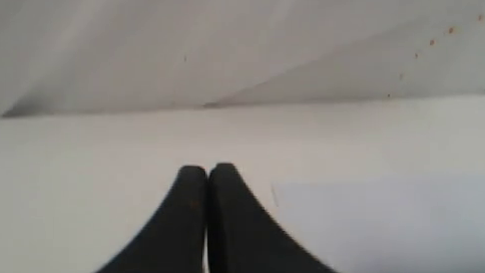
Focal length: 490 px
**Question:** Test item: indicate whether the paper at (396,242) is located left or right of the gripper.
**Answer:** right

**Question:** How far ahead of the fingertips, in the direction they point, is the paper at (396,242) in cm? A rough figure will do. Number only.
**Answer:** 28

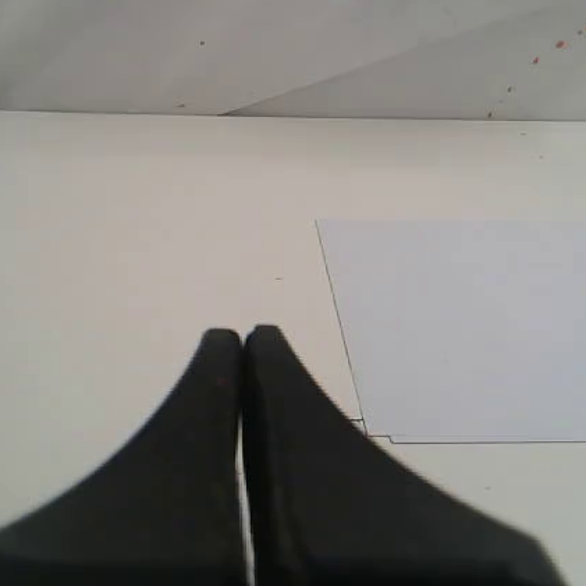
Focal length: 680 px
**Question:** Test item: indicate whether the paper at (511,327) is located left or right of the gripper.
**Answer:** right

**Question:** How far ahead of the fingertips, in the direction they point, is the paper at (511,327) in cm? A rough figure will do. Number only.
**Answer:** 29

